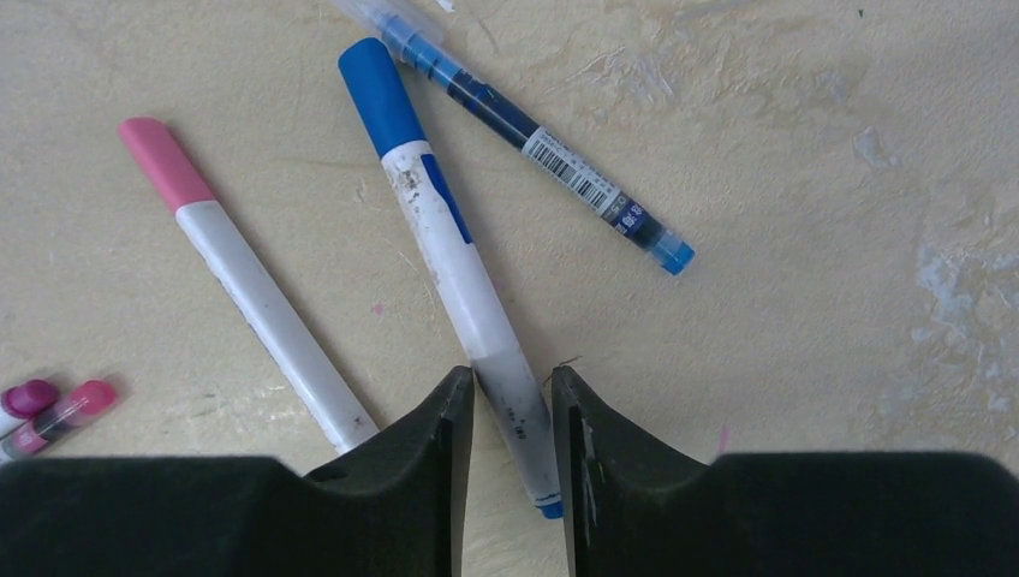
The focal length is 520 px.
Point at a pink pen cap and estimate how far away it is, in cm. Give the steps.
Position in the image: (158, 153)
Endpoints: (132, 118), (192, 202)
Size in pixels = √((192 − 132)² + (202 − 118)²) = 103 px
Real size ≈ 3.0 cm
Depth = focal length × real size / size in pixels = 520 × 3.0 / 103 = 15.1 cm
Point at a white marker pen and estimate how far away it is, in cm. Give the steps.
Position in the image: (511, 390)
Endpoints: (438, 289), (484, 268)
Size in pixels = √((484 − 438)² + (289 − 268)²) = 51 px
Real size ≈ 1.4 cm
Depth = focal length × real size / size in pixels = 520 × 1.4 / 51 = 14.3 cm
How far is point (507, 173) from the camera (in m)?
0.156
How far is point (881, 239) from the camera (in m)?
0.155
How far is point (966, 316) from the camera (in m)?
0.156
